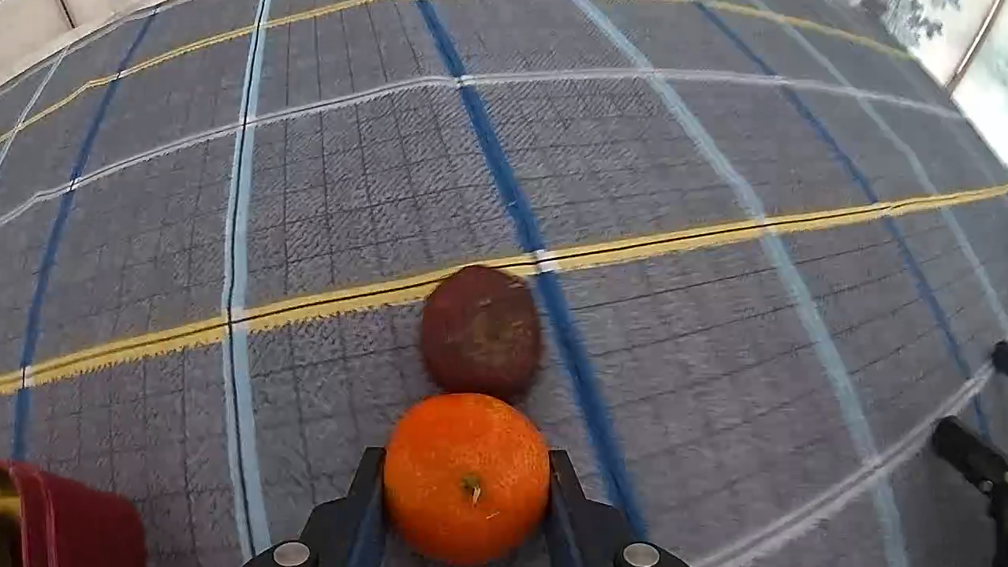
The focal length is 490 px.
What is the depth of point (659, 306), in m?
0.155
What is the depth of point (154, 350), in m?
0.145
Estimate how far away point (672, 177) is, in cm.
18.3
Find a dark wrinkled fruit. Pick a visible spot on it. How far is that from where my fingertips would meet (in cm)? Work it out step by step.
Where the fingertips would meet: at (462, 462), depth ~ 13.1 cm
Dark wrinkled fruit: at (481, 323), depth ~ 12.3 cm
Ahead = object depth - fingertip depth = 12.3 - 13.1 = -0.8 cm
Right of the fingertips ~ 0.5 cm
Down from the fingertips ~ -3.8 cm
Distance = sqrt(ahead**2 + right**2 + down**2) = sqrt((-0.8)**2 + 0.5**2 + (-3.8)**2) = 3.9 cm
